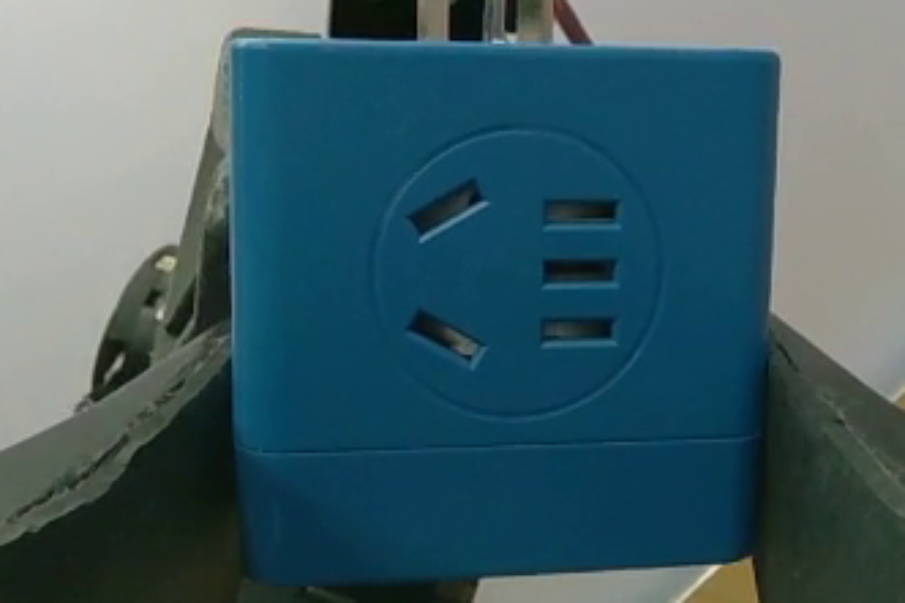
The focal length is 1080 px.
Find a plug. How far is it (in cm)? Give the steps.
Location: (502, 246)
Edges: (233, 252), (770, 252)
Size in the image = 770 - 233 = 537 px
Actual size ≈ 5.9 cm
Distance from the camera = focal length * actual size / size in the image = 1080 * 5.9 / 537 = 11.9 cm
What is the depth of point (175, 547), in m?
0.11
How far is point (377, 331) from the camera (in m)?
0.12
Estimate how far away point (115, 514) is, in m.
0.09
